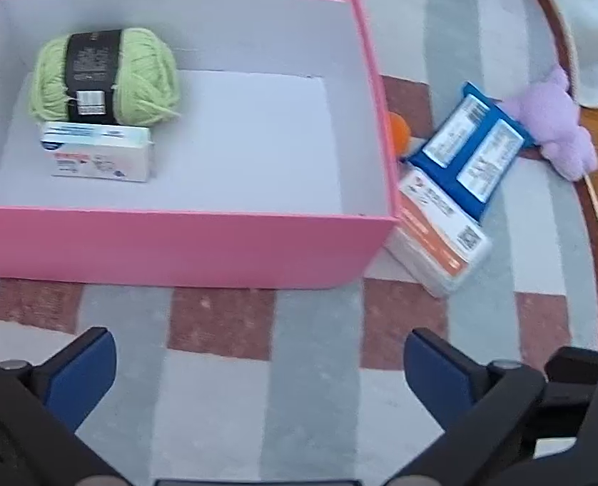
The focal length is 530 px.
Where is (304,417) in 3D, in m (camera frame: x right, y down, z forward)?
(0.005, 0.117, 0.345)

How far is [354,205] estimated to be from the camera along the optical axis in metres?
0.382

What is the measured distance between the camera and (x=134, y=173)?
1.253 ft

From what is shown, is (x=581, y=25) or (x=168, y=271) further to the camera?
(x=581, y=25)

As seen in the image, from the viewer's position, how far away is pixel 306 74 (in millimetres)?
459

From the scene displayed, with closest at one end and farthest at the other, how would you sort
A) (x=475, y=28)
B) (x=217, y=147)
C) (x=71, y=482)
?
(x=71, y=482)
(x=217, y=147)
(x=475, y=28)

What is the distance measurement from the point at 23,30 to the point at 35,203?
5.81 inches

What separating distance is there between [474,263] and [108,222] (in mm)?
259

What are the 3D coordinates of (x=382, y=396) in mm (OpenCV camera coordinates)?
(59, 107, 361)

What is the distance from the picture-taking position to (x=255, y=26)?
40.3cm

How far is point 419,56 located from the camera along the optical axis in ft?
1.653

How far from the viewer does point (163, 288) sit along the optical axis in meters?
0.364

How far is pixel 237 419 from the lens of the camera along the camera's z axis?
33.7cm

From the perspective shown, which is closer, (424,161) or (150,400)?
(150,400)

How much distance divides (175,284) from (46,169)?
144 mm

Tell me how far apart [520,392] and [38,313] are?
334mm

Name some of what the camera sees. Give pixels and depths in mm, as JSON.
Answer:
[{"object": "blue pack", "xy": [472, 152], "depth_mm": 439}, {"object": "pink box", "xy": [149, 241], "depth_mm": 295}, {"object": "small white carton", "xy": [97, 150], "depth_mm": 357}, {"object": "purple plush toy", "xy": [553, 121], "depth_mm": 456}, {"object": "green yarn ball", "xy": [103, 75], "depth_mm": 352}, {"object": "orange-white pack", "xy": [439, 228], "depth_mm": 388}]

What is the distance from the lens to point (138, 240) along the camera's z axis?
0.294m
